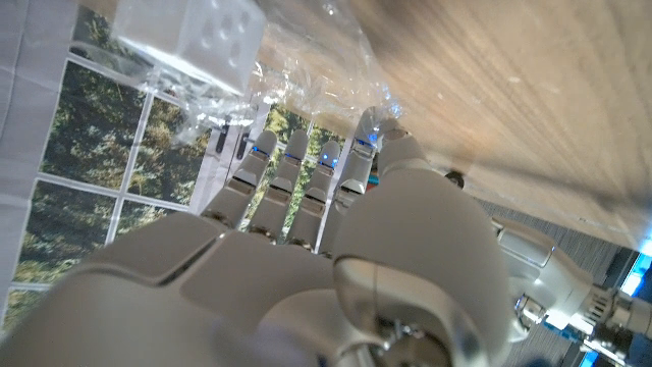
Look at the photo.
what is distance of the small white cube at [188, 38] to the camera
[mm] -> 118 mm.
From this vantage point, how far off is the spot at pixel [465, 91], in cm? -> 14.7 cm.
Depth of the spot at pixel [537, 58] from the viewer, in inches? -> 3.8 in.
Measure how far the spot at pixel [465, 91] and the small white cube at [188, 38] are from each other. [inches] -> 6.5 in.
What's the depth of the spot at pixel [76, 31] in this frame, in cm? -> 37.7 cm.
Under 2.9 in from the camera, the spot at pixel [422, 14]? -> Nope.
